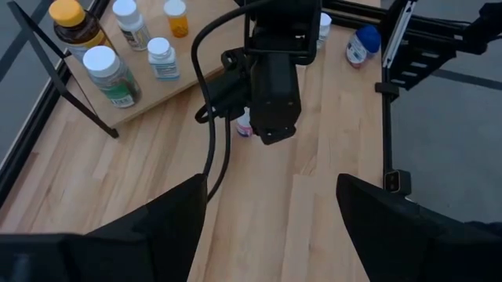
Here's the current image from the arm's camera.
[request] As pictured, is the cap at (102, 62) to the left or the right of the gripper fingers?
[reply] left
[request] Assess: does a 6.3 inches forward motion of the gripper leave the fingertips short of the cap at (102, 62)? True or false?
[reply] True.
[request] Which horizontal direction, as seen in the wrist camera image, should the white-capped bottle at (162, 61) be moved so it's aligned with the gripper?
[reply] right
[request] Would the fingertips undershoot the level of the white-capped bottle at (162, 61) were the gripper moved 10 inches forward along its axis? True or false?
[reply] True.
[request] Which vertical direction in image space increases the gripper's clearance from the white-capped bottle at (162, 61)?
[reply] down
